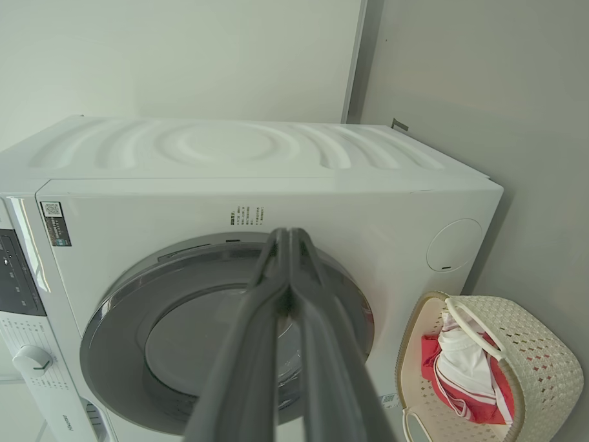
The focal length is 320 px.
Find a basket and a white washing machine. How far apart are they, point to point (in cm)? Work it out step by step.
Basket: at (540, 366), depth ≈ 40.2 cm
White washing machine: at (115, 216), depth ≈ 43.6 cm
Gap in the image plane ≈ 60.3 cm
Depth gap = 43.6 - 40.2 = 3.4 cm
Total distance = sqrt(gap in the image plane^2 + depth gap^2) = sqrt(60.3^2 + 3.4^2) = 60.4 cm
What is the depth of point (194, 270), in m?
0.434
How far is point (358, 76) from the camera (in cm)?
97.1
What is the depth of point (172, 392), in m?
0.605
